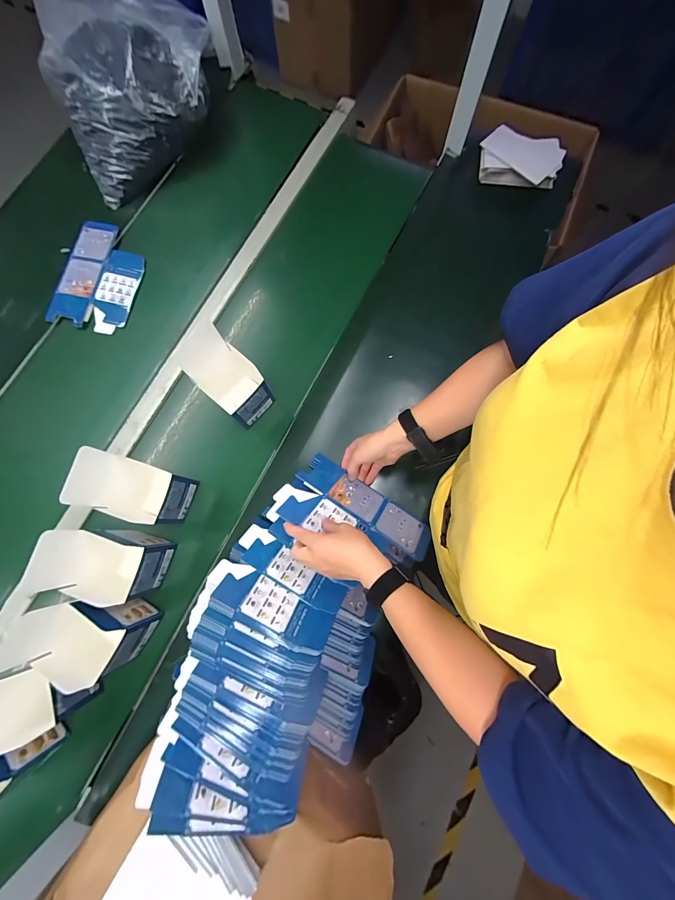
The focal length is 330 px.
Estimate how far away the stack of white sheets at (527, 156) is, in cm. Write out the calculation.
Edges: (480, 156), (565, 156)
True size ≈ 19.0 cm
Apparent size = 565 - 480 = 85 px
Distance from the camera = focal length × true size / apparent size = 330 × 19.0 / 85 = 73.8 cm
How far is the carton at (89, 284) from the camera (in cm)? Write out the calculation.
Edges: (117, 226), (79, 327)
True size ≈ 22.9 cm
Apparent size = √((117 - 79)² + (327 - 226)²) = 108 px
Distance from the camera = focal length × true size / apparent size = 330 × 22.9 / 108 = 70.0 cm
